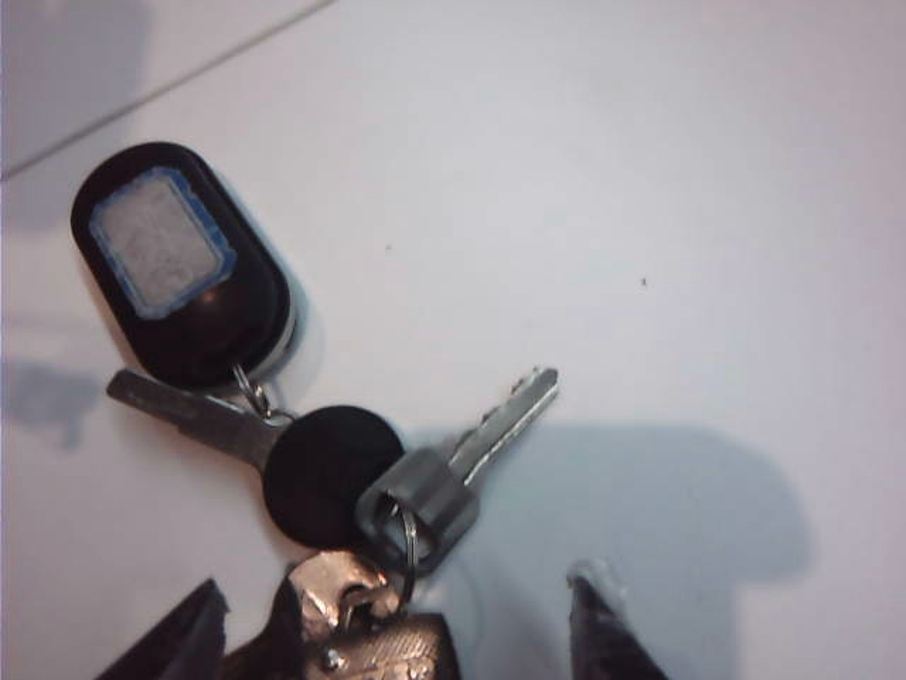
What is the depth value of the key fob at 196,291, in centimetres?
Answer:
It's about 13.6 centimetres away.
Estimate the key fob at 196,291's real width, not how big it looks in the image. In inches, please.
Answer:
roughly 1.4 inches
